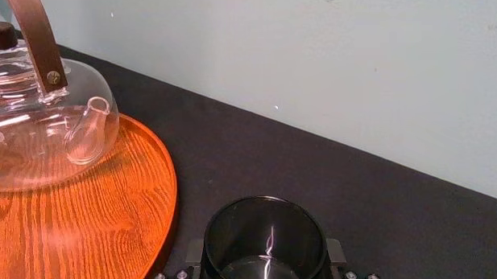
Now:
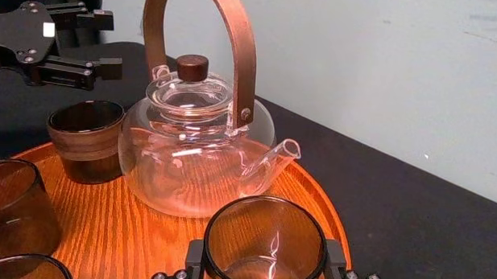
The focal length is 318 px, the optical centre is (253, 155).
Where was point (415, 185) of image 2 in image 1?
[263, 134]
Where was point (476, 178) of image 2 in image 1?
[314, 122]
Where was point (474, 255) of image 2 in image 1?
[298, 185]
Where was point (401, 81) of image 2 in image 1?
[243, 39]
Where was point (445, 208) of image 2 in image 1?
[284, 150]
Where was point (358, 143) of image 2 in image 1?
[219, 103]
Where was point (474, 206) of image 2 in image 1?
[310, 145]
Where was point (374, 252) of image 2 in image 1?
[210, 196]
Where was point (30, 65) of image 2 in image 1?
out of view
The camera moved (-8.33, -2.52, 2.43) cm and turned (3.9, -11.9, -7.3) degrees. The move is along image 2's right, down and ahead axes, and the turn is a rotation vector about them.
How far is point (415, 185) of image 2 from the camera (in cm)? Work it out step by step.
In image 1: (263, 134)
Lens distortion: small
Corrected for the turn = (263, 134) rotated by (-3.9, 11.9, 7.3) degrees = (332, 161)
Shift in x = 332 − 415 = -83 px
Pixels from centre = 332 − 253 = 79 px
Depth = (focal length × move right − pixels from centre × move ahead) / shift = (318 × (-8.33) − 79 × 2.43) / (-83) = (-2648.94 − 191.97) / (-83) = -2840.91 / (-83) = 34.2 cm
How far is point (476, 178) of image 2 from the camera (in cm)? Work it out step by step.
In image 1: (314, 122)
Lens distortion: small
Corrected for the turn = (314, 122) rotated by (-3.9, 11.9, 7.3) degrees = (388, 155)
Shift in x = 388 − 476 = -88 px
Pixels from centre = 388 − 253 = 135 px
Depth = (focal length × move right − pixels from centre × move ahead) / shift = (318 × (-8.33) − 135 × 2.43) / (-88) = (-2648.94 − 328.05) / (-88) = -2976.99 / (-88) = 33.8 cm
